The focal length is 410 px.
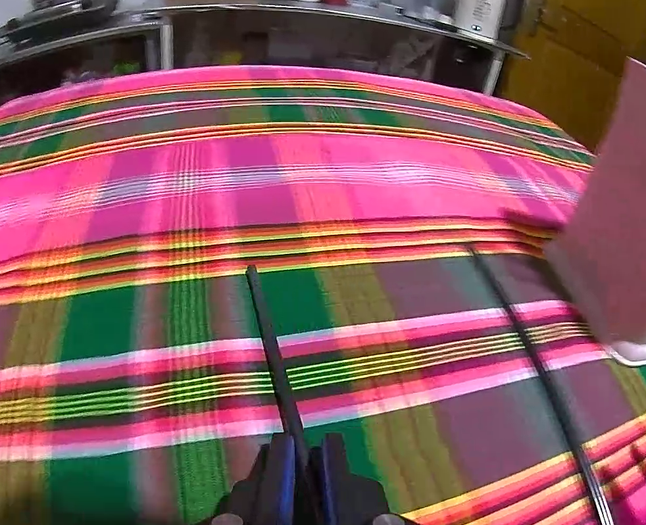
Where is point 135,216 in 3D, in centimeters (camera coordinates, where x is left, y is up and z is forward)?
(9.7, 2.8, 19.6)

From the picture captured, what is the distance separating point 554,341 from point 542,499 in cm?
8.3

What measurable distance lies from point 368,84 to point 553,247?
302 mm

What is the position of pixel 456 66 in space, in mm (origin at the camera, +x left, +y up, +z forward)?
(-536, 823, 1453)

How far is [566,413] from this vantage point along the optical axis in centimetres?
14.2

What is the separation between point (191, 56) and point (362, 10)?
57.8cm

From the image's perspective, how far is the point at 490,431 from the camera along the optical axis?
133mm

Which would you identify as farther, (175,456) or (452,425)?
(452,425)

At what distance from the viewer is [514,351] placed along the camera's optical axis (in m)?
0.164

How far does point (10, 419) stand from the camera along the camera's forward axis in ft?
0.351

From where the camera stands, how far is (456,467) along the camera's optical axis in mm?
121

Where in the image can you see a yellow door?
(598, 6)

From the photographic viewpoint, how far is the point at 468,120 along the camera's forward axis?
0.404 m

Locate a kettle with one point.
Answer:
(486,6)

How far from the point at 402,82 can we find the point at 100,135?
371 millimetres

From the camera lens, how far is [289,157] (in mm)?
260

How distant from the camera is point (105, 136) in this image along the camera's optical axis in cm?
27.2

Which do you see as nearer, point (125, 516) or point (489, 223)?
point (125, 516)

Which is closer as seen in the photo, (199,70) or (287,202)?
(287,202)
